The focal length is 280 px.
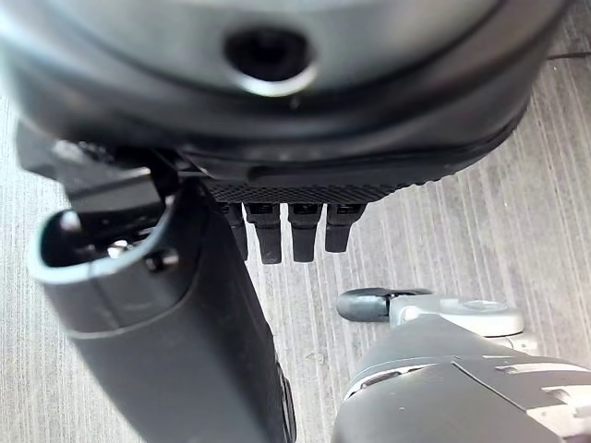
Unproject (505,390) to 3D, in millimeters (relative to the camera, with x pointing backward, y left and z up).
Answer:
(-133, -101, -76)

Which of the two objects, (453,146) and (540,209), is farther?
(540,209)

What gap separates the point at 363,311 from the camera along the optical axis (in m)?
0.535

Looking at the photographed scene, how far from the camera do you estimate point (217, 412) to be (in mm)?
64

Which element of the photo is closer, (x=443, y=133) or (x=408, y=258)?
(x=443, y=133)

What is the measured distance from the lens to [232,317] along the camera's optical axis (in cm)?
6.1

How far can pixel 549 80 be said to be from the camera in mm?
595

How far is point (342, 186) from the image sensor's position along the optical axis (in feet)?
0.258

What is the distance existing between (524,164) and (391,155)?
708 mm

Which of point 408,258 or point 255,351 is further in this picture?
point 408,258

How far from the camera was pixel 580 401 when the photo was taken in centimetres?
13.0

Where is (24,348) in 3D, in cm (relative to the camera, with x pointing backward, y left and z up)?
(-61.3, 59.7, -26.0)

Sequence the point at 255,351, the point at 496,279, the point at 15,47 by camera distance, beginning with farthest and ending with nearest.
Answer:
the point at 496,279
the point at 255,351
the point at 15,47

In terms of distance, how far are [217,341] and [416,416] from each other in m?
0.104

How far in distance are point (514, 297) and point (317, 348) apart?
0.403m

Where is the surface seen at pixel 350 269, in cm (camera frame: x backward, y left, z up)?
(-58.0, -11.7, -7.9)

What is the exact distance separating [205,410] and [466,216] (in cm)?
63.4

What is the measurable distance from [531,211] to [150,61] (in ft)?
2.400

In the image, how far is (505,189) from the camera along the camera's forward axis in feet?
1.880

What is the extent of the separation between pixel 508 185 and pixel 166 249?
70.8 centimetres

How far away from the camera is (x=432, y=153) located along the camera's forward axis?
6.3 centimetres

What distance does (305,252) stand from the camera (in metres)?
0.168

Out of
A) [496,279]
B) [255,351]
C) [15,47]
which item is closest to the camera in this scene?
[15,47]
